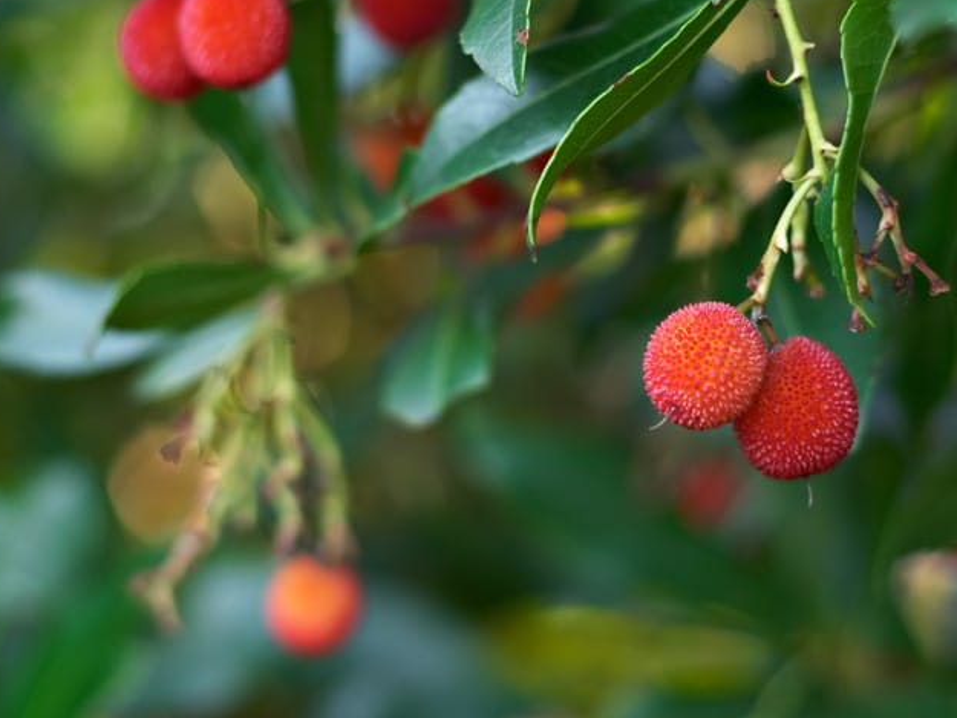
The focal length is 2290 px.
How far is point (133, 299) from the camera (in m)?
0.439
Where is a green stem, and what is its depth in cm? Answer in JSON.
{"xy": [795, 35], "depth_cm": 32.8}
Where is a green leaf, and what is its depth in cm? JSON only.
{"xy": [861, 98], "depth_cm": 32.0}
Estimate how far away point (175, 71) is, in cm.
40.0
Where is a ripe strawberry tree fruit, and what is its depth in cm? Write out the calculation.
Location: (800, 412)
Endpoints: (778, 478), (821, 343)
Apparent size = sqrt((821 - 778)^2 + (478 - 343)^2) = 142 px
Real size: about 2.1 cm
Depth = focal length * real size / apparent size = 2290 * 2.1 / 142 = 33.9 cm
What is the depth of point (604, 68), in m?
0.371
